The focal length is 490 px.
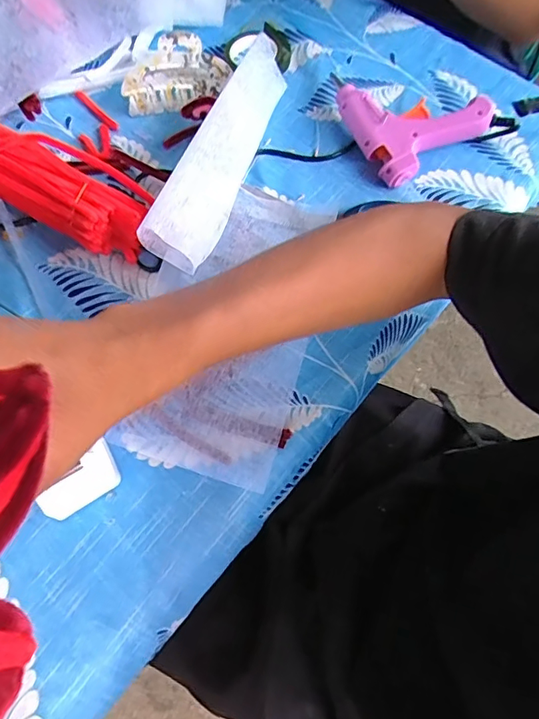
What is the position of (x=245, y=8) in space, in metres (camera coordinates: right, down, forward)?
(-0.025, -0.367, 0.510)

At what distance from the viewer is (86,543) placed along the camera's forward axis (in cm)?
31.4

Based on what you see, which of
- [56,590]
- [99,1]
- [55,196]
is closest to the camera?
[56,590]

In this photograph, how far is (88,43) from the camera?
0.413 meters

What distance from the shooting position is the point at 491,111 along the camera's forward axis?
417 millimetres

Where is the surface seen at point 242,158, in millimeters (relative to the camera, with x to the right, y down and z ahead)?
(-23, -169, 410)

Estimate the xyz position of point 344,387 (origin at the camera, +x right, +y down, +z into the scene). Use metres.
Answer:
(0.056, 0.020, 0.361)

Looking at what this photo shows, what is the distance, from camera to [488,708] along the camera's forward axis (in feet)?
0.894

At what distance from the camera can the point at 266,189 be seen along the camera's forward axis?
420 mm

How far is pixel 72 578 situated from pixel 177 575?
0.066 metres

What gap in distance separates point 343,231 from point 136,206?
184 millimetres

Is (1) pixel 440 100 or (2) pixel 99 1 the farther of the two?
(1) pixel 440 100

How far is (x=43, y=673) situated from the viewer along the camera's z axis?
11.22 inches

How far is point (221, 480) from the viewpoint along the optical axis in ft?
1.071

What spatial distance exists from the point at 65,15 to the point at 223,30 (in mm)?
170

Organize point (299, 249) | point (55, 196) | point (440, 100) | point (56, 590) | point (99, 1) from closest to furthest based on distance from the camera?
point (299, 249) → point (56, 590) → point (55, 196) → point (99, 1) → point (440, 100)

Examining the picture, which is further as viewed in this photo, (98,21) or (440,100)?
(440,100)

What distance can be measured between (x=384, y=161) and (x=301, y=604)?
41.5 cm

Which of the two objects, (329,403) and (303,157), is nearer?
(329,403)

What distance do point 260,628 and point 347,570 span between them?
98mm

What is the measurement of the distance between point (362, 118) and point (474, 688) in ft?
1.404

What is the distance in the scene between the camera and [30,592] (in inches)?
11.93

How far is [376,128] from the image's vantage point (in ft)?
1.362
